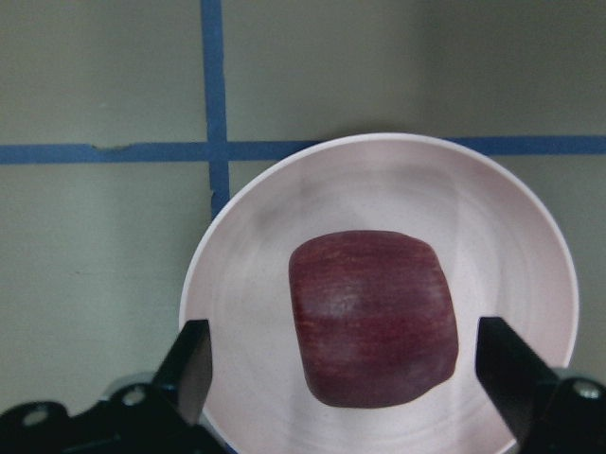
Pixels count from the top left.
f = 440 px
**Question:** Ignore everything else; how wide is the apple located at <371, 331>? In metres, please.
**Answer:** Around 0.060 m

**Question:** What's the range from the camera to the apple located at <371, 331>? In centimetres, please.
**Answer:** Around 16.2 cm

